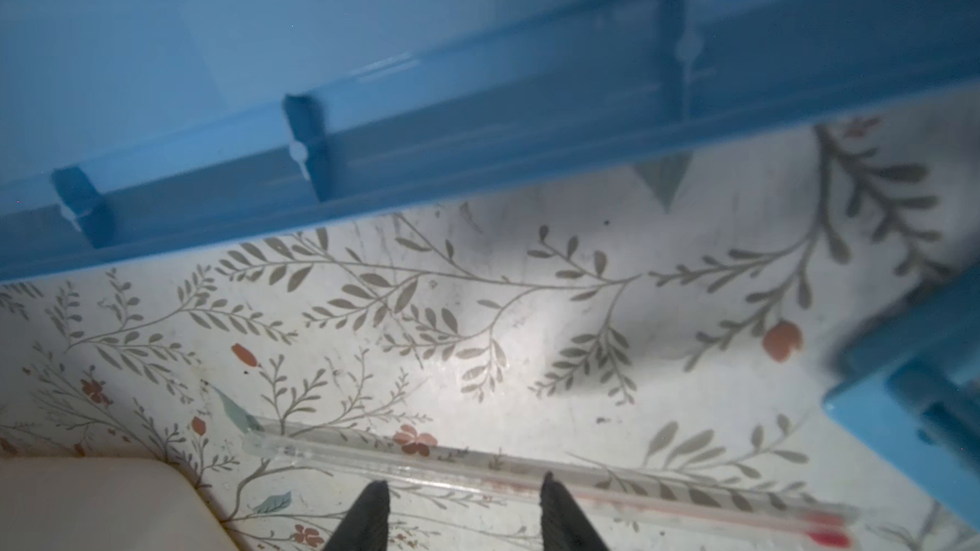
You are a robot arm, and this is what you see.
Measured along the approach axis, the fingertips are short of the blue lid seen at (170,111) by 3 cm.
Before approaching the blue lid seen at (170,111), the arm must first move 7 cm left and 8 cm up.
